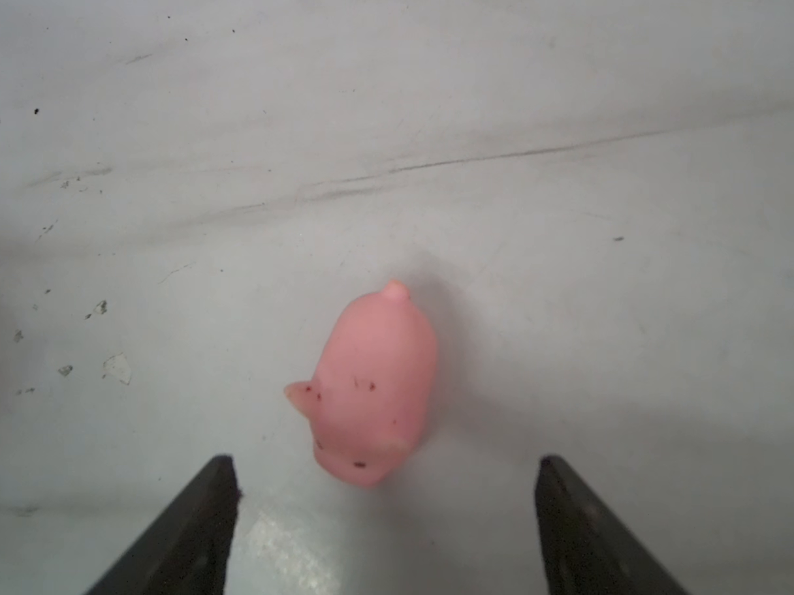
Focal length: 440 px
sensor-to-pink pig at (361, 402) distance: 4.1 in
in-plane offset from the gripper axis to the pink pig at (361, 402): 0.2 in to the left, 0.3 in up
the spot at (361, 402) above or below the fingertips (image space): above
